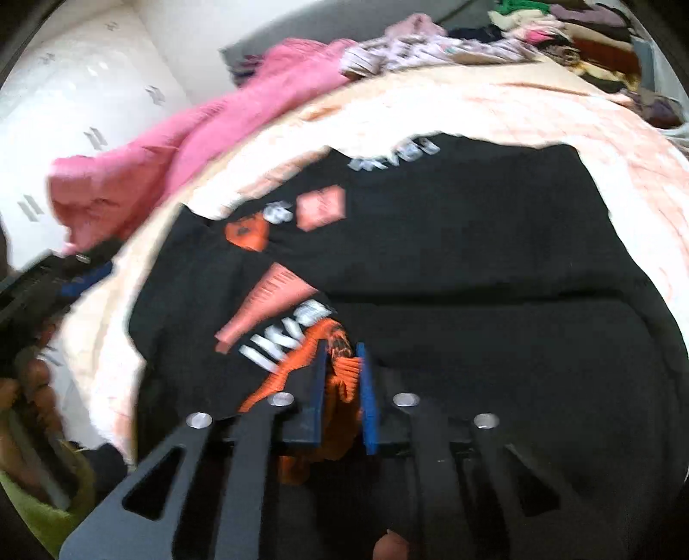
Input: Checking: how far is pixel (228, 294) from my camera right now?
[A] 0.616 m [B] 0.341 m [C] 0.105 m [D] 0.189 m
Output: D
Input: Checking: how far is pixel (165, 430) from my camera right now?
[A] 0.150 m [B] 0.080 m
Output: A
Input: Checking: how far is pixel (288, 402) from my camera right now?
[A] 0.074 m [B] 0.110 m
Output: A
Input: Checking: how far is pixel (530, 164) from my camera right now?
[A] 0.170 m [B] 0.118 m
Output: A
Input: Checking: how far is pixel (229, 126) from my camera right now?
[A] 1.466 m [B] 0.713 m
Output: B
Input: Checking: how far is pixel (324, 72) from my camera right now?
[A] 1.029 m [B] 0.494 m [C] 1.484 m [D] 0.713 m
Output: D
